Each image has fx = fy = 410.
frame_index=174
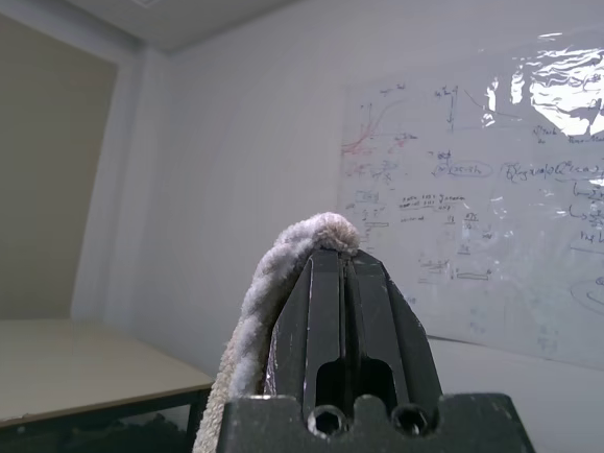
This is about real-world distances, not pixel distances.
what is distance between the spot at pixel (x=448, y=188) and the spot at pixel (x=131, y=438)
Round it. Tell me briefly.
I get 153 centimetres.

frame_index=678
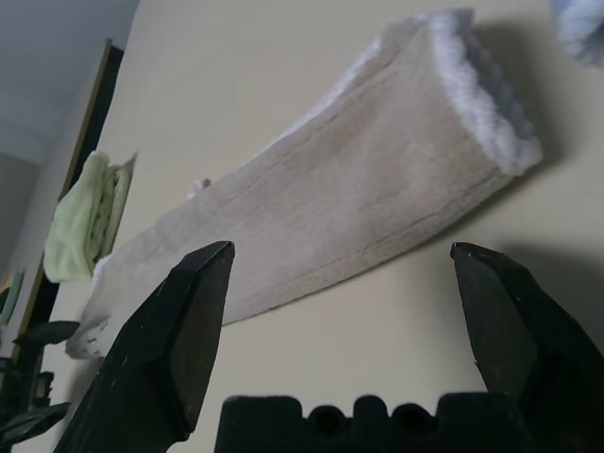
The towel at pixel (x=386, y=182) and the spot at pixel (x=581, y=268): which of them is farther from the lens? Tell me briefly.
The towel at pixel (x=386, y=182) is deeper.

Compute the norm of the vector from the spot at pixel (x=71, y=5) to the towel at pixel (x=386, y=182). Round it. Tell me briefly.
Looks like 156 centimetres.

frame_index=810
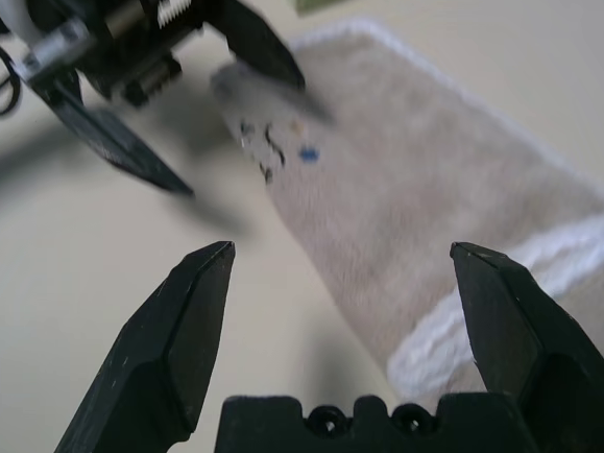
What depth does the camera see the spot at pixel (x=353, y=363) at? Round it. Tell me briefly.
It's roughly 16 centimetres from the lens.

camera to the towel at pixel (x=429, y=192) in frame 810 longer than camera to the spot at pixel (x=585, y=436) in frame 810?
Yes

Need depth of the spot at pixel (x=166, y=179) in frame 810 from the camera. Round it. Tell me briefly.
18 centimetres, roughly.

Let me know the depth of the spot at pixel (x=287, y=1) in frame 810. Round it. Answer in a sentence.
The spot at pixel (x=287, y=1) in frame 810 sits about 33 centimetres away.

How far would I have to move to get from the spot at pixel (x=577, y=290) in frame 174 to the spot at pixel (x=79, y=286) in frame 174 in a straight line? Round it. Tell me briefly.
roughly 199 centimetres

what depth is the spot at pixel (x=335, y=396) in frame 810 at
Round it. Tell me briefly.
Looks like 16 centimetres.

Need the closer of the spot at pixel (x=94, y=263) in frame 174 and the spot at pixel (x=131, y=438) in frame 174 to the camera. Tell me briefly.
That would be the spot at pixel (x=131, y=438) in frame 174.

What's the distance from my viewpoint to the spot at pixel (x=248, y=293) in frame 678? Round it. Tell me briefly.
24 centimetres from the camera.

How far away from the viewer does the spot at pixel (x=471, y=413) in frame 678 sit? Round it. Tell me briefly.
Depth: 6 centimetres.

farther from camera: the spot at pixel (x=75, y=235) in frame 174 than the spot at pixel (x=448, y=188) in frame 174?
Yes

